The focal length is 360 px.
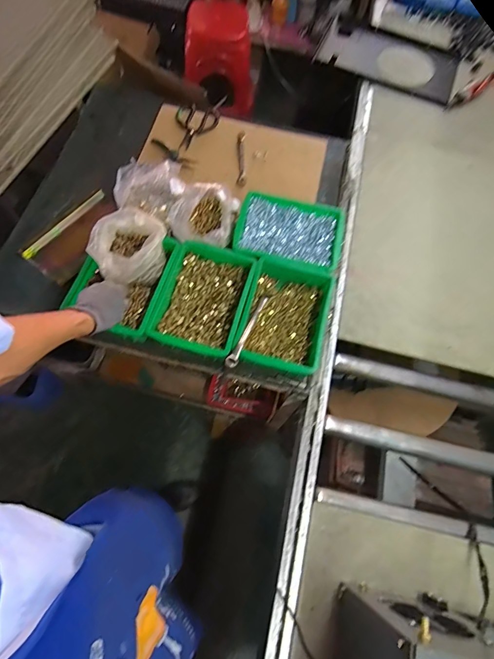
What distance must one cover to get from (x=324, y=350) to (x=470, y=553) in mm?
479

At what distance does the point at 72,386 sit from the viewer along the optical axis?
147.5cm

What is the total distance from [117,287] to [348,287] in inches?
21.36

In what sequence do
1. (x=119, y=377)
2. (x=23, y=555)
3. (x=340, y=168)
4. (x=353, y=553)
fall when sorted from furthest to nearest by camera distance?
1. (x=119, y=377)
2. (x=340, y=168)
3. (x=353, y=553)
4. (x=23, y=555)

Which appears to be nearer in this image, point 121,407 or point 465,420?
point 465,420

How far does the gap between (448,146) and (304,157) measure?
0.472 m

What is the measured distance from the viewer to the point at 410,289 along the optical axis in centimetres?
89.0

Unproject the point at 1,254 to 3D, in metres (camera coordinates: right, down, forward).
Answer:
(-0.581, -0.177, 0.853)

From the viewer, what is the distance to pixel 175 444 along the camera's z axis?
143.1 cm

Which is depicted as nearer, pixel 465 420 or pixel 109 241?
pixel 109 241

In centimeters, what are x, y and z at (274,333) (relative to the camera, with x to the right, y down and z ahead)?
(6.1, 0.9, 81.1)

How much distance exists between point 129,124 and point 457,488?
1.455m

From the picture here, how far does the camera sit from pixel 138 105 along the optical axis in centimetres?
103.3

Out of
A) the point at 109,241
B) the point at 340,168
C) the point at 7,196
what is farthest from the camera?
the point at 7,196

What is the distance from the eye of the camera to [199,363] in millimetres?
791

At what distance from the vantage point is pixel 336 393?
1050mm

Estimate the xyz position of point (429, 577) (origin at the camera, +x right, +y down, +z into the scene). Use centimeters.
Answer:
(33.7, 45.7, 66.4)

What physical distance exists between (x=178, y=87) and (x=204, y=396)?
1.104 meters

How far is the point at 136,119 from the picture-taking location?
3.357ft

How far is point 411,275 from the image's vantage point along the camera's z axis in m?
0.912

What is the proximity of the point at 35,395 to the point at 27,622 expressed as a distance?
1214mm

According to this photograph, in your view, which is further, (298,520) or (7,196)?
(7,196)

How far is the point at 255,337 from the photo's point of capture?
0.800 meters
